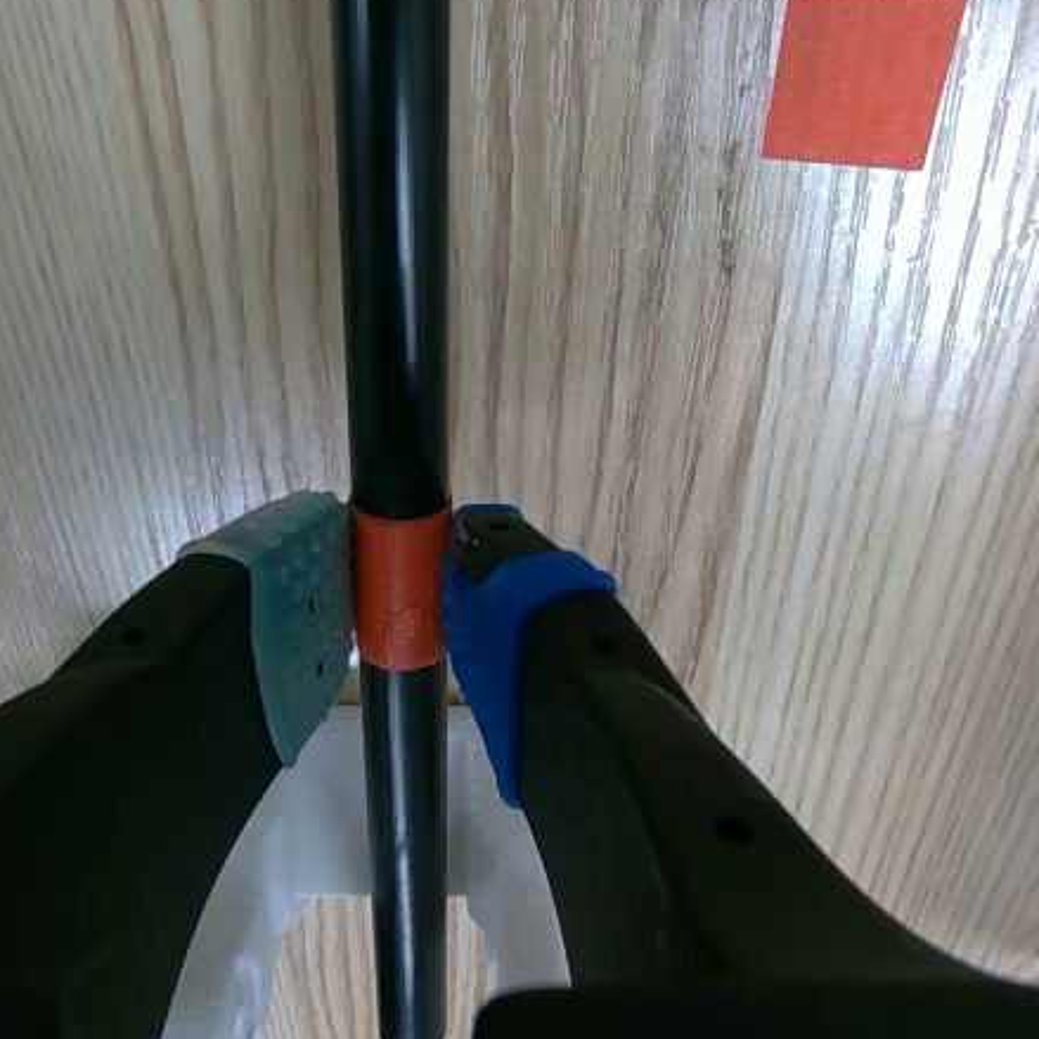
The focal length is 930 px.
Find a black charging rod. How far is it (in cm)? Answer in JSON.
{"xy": [389, 230], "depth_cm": 9.2}
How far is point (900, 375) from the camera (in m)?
0.13
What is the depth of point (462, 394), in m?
0.13
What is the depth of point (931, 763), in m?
0.17
